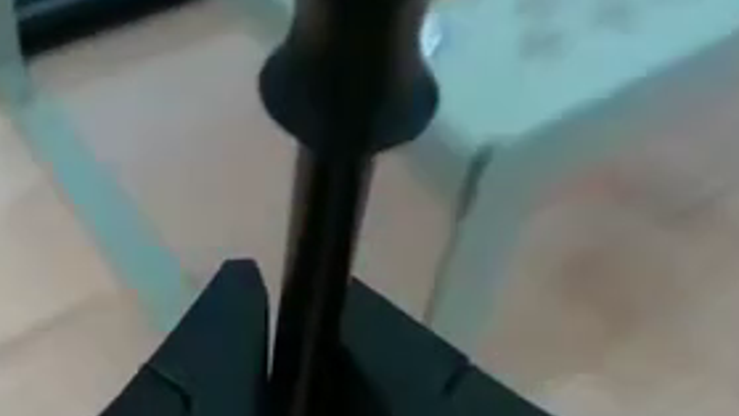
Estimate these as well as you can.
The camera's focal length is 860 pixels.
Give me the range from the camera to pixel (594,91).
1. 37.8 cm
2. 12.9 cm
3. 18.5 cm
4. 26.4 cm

2

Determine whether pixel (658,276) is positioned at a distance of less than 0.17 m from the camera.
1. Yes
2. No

2

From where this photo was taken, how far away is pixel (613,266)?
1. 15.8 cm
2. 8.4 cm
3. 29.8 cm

3

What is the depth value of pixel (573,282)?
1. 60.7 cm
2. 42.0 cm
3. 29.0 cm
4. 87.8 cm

3

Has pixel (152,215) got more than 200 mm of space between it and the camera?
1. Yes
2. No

1

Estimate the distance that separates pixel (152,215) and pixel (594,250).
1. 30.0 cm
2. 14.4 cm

2

